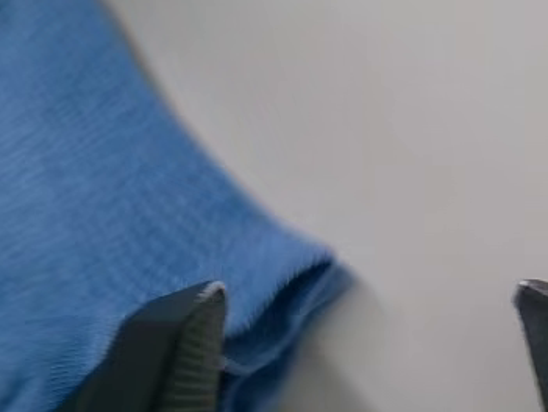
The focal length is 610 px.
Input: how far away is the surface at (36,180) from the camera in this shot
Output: 16.3 cm
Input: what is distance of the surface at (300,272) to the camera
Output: 13.2 cm
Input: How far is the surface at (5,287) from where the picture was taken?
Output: 14.8 cm
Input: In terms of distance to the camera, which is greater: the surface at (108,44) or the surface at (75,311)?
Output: The surface at (108,44)
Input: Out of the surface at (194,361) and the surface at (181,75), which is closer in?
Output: The surface at (194,361)
